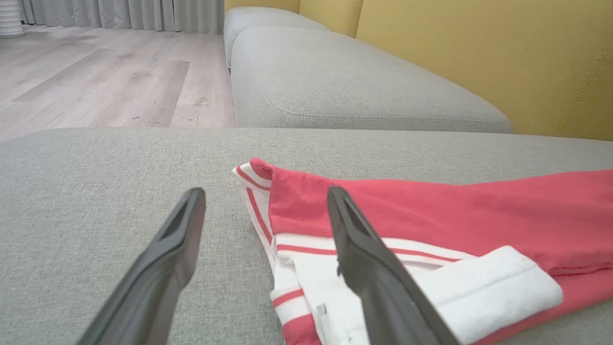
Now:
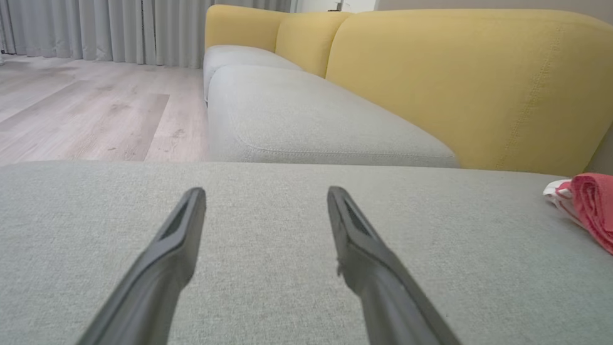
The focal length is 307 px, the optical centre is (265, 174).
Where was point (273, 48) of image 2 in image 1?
[297, 8]
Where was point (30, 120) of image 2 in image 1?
[53, 90]
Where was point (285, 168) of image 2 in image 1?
[330, 133]
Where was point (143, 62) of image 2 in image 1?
[161, 29]
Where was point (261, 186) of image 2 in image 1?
[308, 153]
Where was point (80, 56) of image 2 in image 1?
[99, 24]
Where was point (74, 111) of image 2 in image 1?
[96, 81]
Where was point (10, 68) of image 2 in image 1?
[31, 38]
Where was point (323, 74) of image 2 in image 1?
[353, 34]
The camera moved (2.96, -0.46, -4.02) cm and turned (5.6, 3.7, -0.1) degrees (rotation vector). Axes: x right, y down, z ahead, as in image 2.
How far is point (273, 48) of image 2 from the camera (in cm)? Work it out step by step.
Same point in image 1: (297, 8)
Lens distortion: small
With the camera's turn undone = (297, 8) rotated by (-5.6, -3.7, 0.1) degrees = (276, 46)
Disparity in x = 276 - 273 = 3 px, too small to triangulate
Depth ≈ 268.6 cm
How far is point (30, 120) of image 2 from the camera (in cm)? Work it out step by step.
Same point in image 1: (53, 90)
Lens distortion: small
With the camera's turn undone = (53, 90) rotated by (-5.6, -3.7, 0.1) degrees = (28, 118)
Disparity in x = 28 - 30 = -2 px, too small to triangulate
Depth ≈ 148.9 cm
